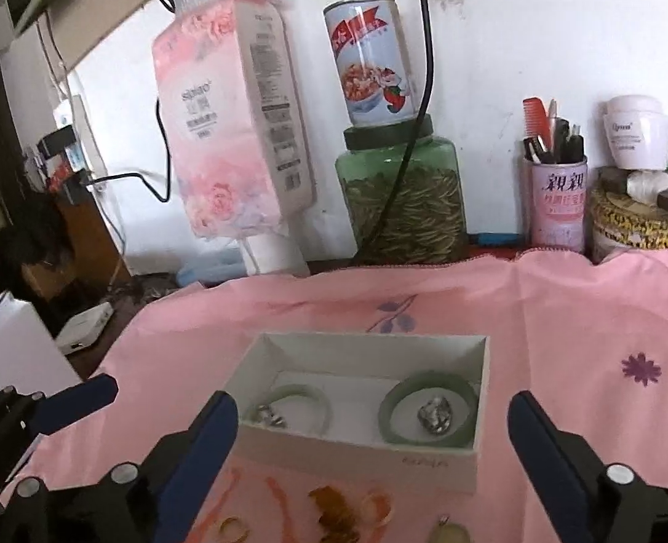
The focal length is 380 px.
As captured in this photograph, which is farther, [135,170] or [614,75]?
[135,170]

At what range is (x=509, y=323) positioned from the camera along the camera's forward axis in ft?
0.99

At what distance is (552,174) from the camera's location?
293 millimetres

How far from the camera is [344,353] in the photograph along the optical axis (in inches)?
11.52

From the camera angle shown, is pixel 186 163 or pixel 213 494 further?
pixel 186 163

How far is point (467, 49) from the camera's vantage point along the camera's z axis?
31.6 cm

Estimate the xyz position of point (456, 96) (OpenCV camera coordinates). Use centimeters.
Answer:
(12.2, -18.4, 34.7)

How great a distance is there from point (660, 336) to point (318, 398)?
0.29m

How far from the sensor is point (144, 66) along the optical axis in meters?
0.45

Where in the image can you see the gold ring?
(232,531)

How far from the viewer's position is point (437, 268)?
0.34 m

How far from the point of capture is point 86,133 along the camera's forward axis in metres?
0.55

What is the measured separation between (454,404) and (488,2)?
37.1 centimetres

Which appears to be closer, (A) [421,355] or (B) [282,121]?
(A) [421,355]

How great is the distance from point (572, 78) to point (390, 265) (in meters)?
0.28

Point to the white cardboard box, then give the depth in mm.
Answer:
(440,468), 180 mm

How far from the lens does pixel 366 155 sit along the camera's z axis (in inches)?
13.19

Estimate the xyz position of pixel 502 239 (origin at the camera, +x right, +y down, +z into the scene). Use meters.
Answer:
(0.192, -0.039, 0.401)

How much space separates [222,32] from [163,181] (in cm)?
30.5

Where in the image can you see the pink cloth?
[621, 446]
